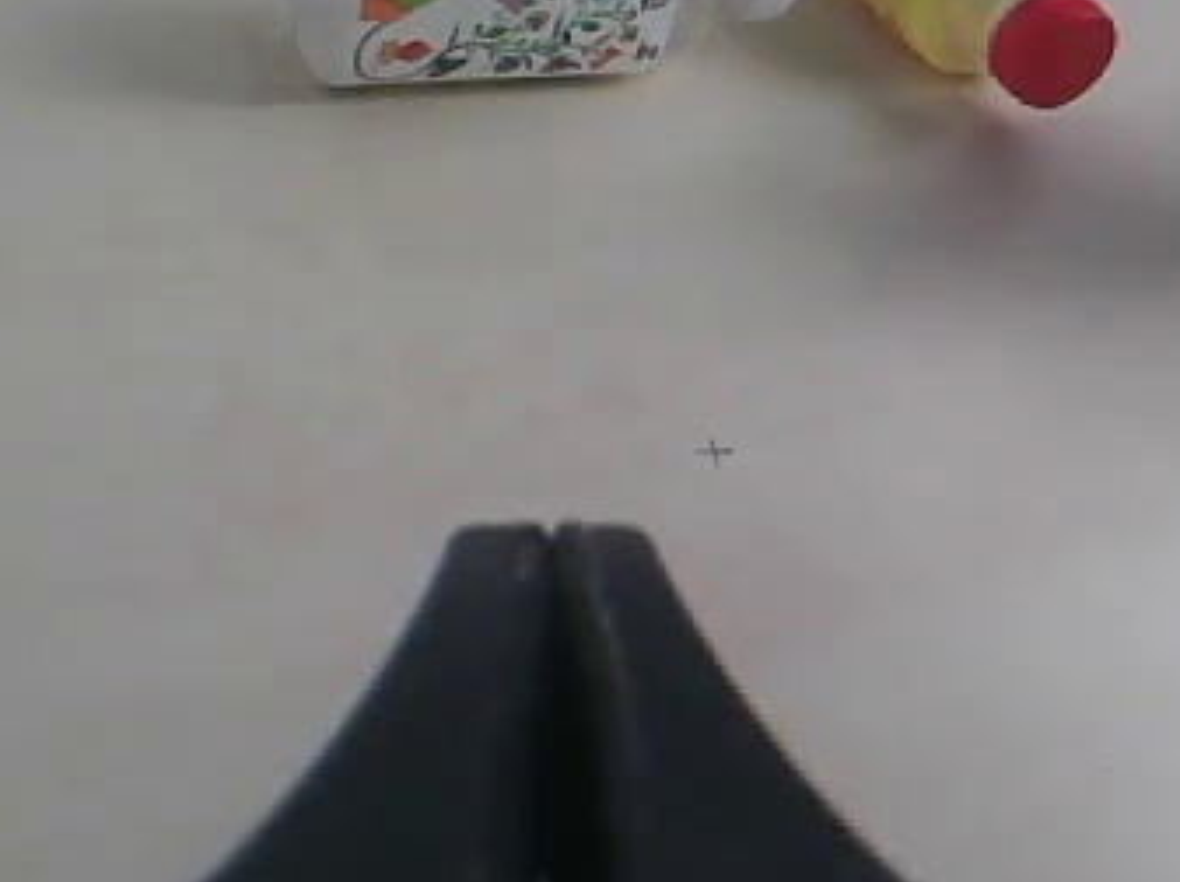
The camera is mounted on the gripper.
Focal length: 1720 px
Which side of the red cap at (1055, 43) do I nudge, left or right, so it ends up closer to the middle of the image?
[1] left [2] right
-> 2
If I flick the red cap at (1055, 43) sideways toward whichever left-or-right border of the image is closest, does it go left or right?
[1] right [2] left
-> 1
